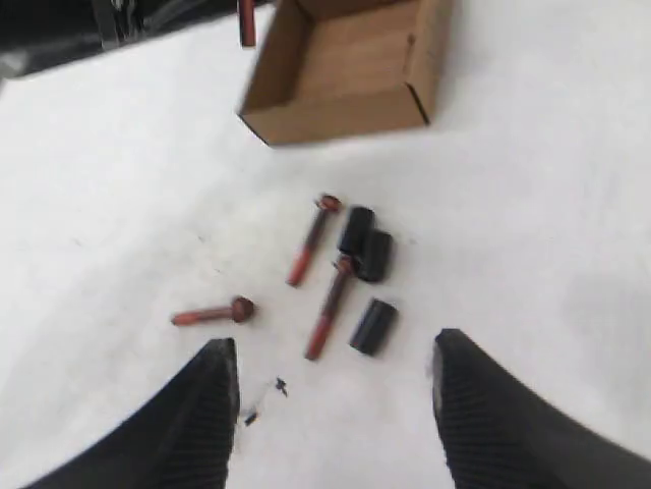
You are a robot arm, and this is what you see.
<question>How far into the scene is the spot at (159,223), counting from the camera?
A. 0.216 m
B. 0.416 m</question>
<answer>B</answer>
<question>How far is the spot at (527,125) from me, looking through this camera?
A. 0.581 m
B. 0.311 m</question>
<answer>B</answer>
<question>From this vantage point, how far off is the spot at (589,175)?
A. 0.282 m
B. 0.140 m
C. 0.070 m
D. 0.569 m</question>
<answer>A</answer>
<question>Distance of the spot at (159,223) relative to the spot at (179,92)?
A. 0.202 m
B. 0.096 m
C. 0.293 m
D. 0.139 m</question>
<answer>D</answer>
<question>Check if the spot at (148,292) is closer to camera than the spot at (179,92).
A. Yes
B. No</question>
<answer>A</answer>
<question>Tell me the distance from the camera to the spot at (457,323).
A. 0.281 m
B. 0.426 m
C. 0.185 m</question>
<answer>A</answer>
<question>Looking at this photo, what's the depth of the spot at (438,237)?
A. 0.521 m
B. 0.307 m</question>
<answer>B</answer>
